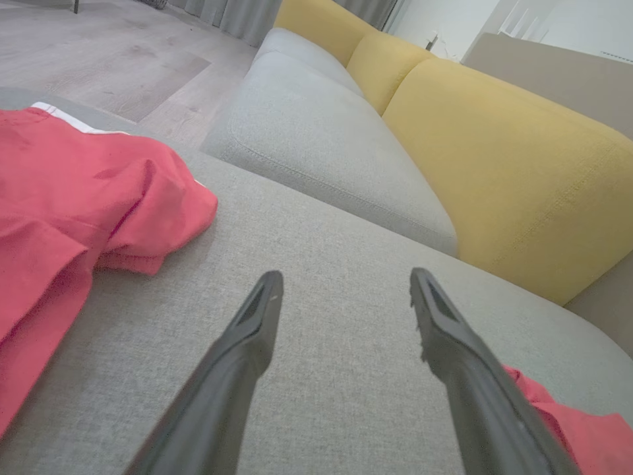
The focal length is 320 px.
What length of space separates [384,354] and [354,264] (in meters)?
0.102

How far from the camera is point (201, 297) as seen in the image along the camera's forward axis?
0.213 metres

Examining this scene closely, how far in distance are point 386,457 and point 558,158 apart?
0.678m

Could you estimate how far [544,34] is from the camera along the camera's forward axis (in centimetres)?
152.3

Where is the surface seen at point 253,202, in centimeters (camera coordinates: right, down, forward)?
(-6.4, -3.6, 33.9)

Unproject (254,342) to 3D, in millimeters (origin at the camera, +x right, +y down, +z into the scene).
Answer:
(-15, 26, 80)

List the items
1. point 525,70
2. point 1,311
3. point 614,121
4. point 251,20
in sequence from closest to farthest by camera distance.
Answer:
point 1,311 < point 614,121 < point 525,70 < point 251,20

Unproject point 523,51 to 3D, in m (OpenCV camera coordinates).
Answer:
(0.847, -0.767, 1.256)

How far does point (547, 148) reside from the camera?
24.94 inches

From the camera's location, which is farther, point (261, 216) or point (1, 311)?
point (261, 216)

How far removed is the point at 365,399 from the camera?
20.3 cm

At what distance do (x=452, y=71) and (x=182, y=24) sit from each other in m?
2.344

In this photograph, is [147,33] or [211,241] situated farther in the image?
[147,33]

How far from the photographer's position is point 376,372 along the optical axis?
223mm

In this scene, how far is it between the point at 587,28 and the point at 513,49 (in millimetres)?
361

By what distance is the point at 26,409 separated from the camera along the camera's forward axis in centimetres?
13.4

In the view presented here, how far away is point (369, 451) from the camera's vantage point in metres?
0.178

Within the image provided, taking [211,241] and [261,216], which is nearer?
[211,241]

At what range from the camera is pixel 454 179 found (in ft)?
2.839

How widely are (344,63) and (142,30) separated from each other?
137.2cm

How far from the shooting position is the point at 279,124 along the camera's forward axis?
632 mm

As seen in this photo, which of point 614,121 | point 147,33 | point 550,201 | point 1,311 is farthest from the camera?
point 147,33

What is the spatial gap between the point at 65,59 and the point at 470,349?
1663 mm
